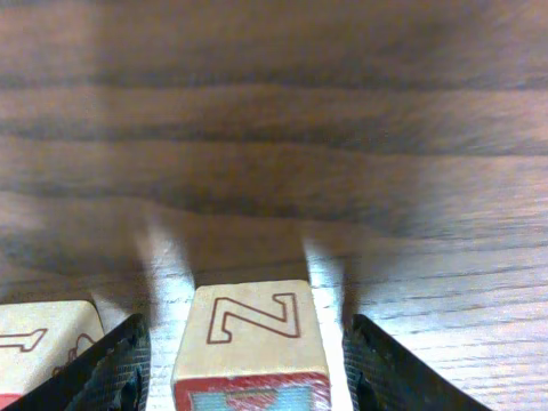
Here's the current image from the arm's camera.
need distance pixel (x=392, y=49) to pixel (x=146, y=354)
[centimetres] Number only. 9.0
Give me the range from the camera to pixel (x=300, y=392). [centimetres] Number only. 6.8
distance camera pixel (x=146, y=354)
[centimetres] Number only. 9.1
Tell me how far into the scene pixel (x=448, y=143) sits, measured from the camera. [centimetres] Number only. 8.2
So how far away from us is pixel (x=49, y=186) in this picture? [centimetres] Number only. 8.3
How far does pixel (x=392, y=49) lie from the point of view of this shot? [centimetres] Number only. 7.5
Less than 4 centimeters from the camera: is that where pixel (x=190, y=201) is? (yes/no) no
